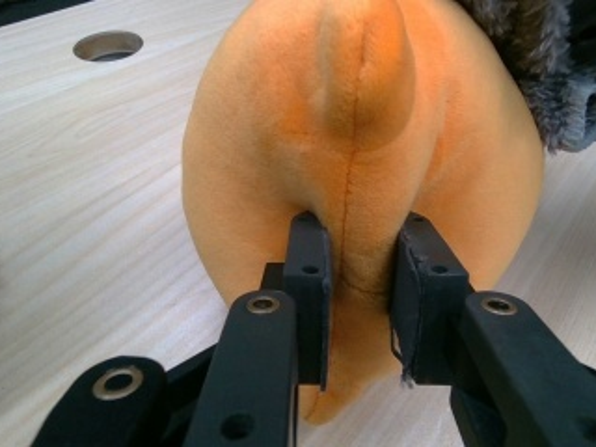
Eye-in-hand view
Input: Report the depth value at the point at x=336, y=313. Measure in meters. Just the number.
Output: 0.096
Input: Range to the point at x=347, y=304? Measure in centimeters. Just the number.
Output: 9.5
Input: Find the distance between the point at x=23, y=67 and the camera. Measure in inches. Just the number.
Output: 11.5
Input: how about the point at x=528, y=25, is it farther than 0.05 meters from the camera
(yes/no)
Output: Yes
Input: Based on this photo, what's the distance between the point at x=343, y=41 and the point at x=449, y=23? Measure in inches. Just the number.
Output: 1.3
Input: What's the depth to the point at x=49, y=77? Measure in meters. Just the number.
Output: 0.284
